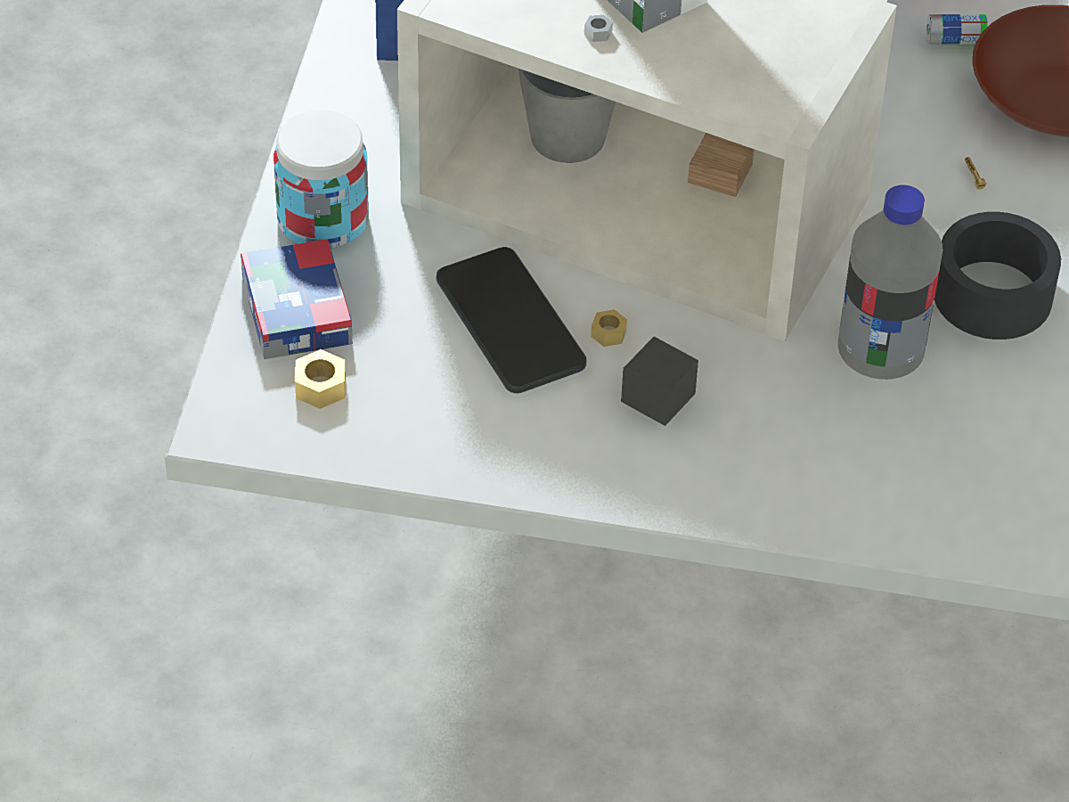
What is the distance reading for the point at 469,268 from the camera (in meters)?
2.468

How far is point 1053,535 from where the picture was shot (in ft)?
7.570

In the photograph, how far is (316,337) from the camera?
2404 millimetres

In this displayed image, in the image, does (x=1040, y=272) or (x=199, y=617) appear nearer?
(x=1040, y=272)

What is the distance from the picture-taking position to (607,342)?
2.422 metres

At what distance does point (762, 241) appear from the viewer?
2.481 meters

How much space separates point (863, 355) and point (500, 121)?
39.2cm

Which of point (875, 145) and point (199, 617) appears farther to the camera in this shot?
point (199, 617)

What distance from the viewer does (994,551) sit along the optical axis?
7.533 ft

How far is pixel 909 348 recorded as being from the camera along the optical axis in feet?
7.832

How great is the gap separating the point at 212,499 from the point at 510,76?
0.897m

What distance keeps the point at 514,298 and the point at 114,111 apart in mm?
1419

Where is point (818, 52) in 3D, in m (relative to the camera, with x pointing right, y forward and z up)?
(0.219, 2.345, 0.269)

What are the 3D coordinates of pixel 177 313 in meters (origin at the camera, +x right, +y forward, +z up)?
(-0.414, 3.524, 0.102)

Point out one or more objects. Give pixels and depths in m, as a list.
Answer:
- nut [608, 334]: 2.416 m
- bottle [890, 288]: 2.330 m

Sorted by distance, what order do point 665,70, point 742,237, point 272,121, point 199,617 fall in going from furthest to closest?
point 272,121 → point 199,617 → point 742,237 → point 665,70

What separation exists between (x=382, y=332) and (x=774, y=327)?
314 millimetres

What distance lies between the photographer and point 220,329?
7.970ft
